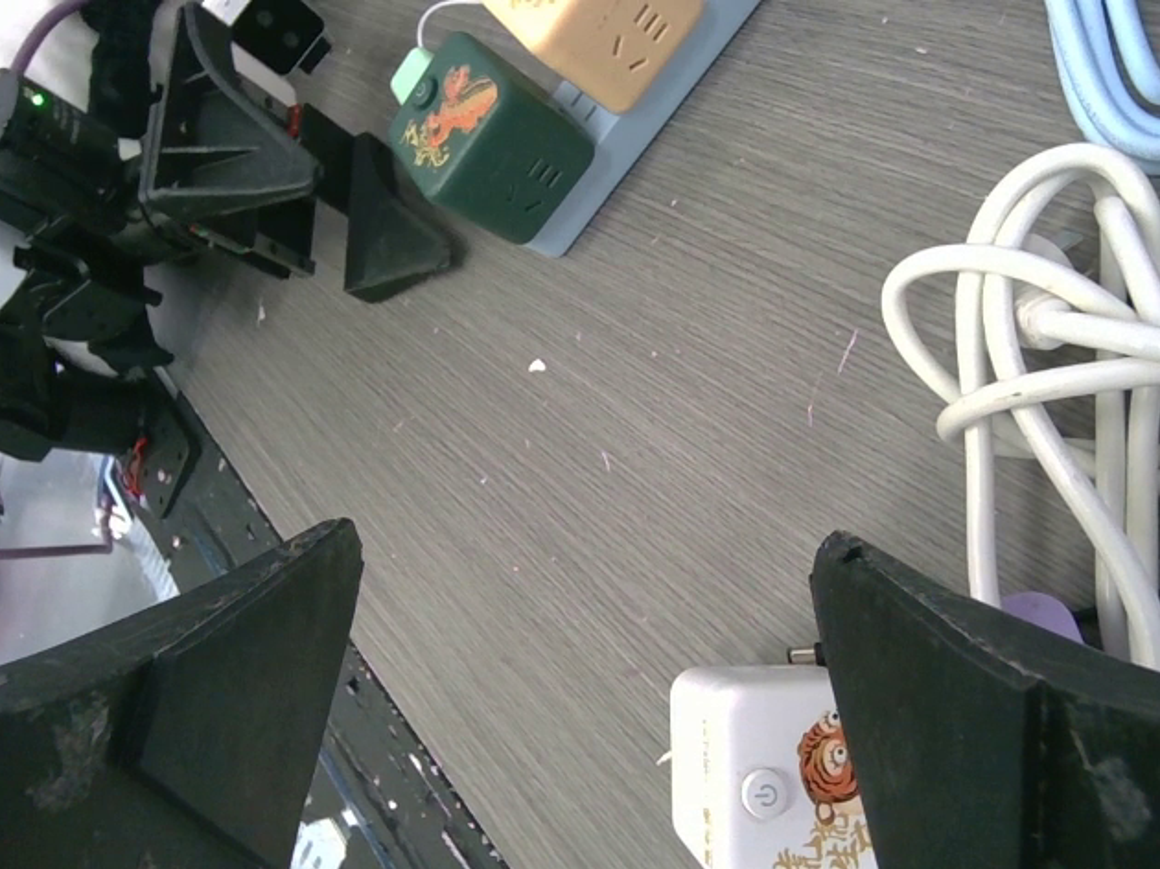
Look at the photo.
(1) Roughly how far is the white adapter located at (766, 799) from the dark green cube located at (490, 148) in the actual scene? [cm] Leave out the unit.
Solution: 24.7
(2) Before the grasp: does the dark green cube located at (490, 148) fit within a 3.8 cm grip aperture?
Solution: nope
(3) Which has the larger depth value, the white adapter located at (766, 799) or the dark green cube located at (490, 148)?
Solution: dark green cube
